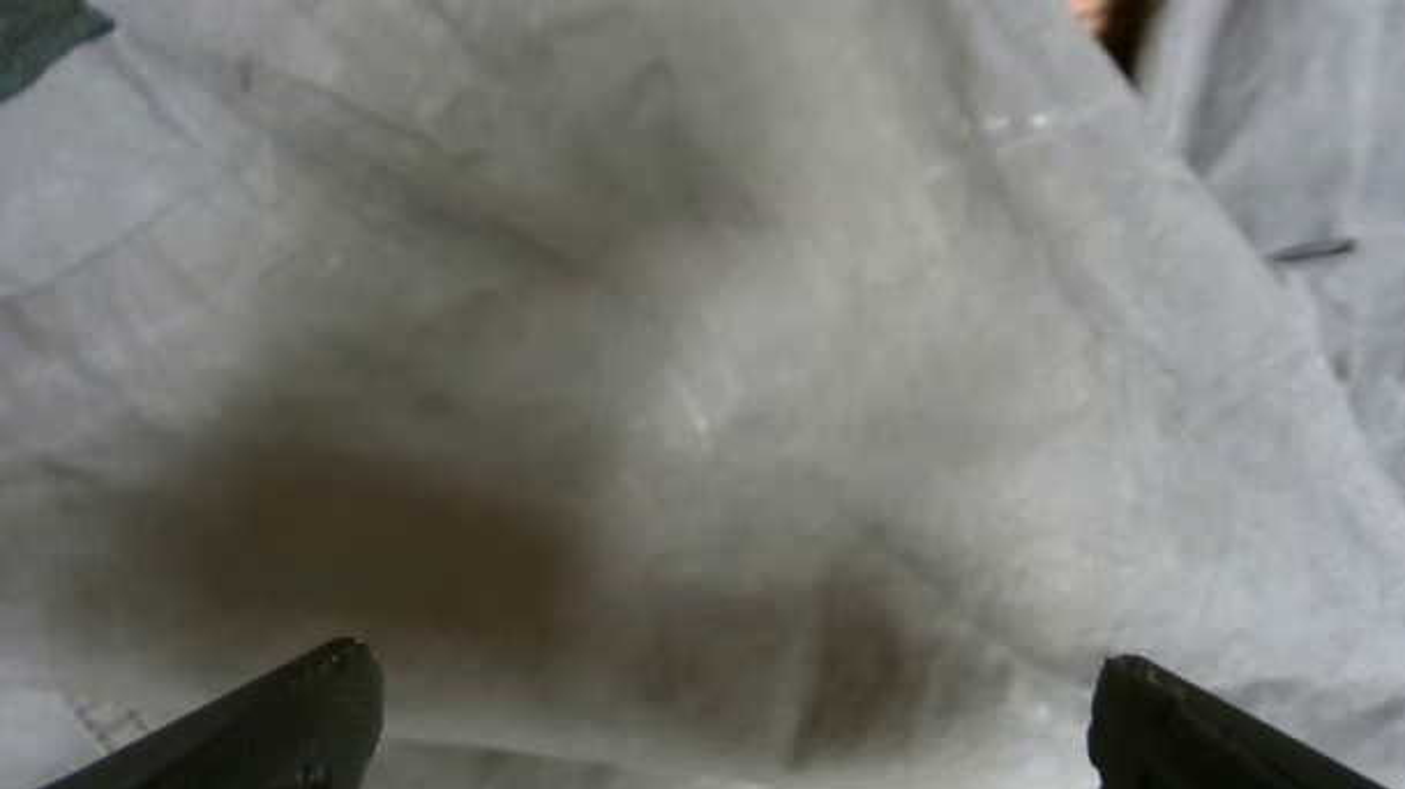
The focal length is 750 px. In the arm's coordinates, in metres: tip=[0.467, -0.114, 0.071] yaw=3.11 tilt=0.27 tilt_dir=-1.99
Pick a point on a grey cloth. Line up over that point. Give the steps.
Grey cloth: at (739, 416)
Spot straight below the gripper: (702, 496)
Error right in the image ≈ 0.008 m
Error up in the image ≈ 0.018 m
Image right, in the arm's axes = (cos(yaw), sin(yaw)) = (cos(3.11), sin(3.11)) = (-1.000, 0.032)
Image up, in the arm's axes = (-sin(yaw), cos(yaw)) = (-0.032, -1.000)
Move = error right · image right + error up · image up = 0.008 · (-1.000, 0.032) + 0.018 · (-0.032, -1.000) = (-0.009, -0.018) m
Target = tip + move = (0.467, -0.114) + (-0.009, -0.018) = (0.458, -0.132) m
Length of the move = √((-0.009)² + (-0.018)²) = 0.02012 m
Lined up already (within 0.02 m)? 0.02012 ≥ 0.02, so no
